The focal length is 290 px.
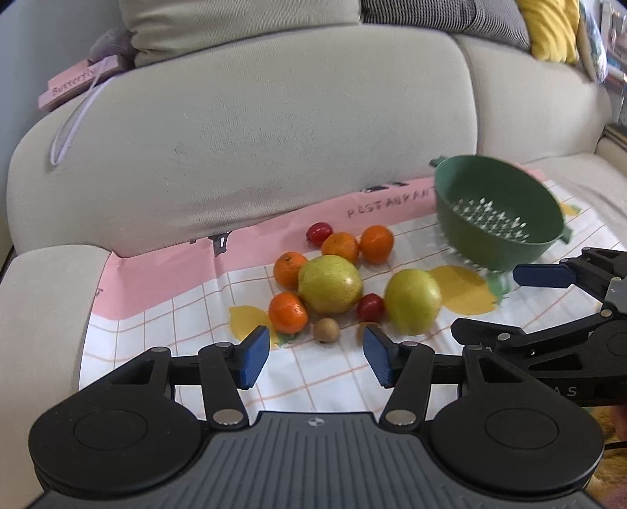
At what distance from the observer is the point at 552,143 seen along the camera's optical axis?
583mm

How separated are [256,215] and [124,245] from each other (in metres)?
0.24

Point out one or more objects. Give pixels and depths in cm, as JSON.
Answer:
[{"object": "checked cloth", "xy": [164, 337], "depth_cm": 31.8}, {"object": "green colander", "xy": [496, 219], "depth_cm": 40.2}]

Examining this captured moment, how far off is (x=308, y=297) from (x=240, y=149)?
0.26 metres

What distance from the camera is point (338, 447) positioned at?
51 mm

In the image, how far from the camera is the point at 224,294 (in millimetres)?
343

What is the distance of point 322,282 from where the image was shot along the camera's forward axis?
29.2 cm

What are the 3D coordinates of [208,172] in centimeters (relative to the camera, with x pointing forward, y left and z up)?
(41.7, 16.0, 12.6)

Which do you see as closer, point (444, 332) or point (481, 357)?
point (481, 357)

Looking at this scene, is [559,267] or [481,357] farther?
[559,267]

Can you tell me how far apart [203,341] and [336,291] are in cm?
16.1

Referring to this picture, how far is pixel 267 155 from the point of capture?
43.1cm

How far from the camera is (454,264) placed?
35.2 centimetres

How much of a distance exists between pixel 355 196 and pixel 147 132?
344 millimetres

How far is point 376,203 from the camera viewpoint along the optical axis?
1.458ft

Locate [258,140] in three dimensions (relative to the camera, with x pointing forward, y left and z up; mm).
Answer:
(419, 83, 173)

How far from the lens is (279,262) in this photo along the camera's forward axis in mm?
340

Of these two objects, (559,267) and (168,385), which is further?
(559,267)
